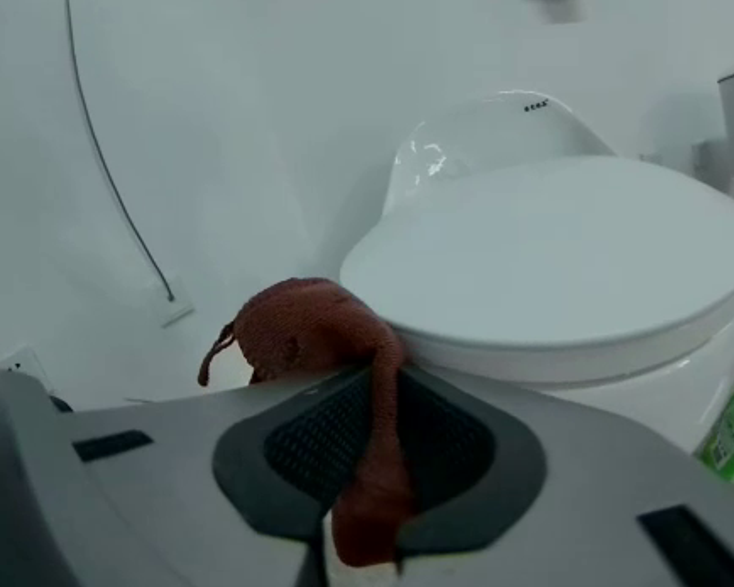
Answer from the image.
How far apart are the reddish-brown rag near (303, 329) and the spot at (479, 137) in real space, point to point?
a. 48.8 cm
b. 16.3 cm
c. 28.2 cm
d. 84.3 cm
a
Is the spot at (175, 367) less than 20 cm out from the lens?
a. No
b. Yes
a
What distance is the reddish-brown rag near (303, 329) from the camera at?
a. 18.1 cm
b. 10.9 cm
b
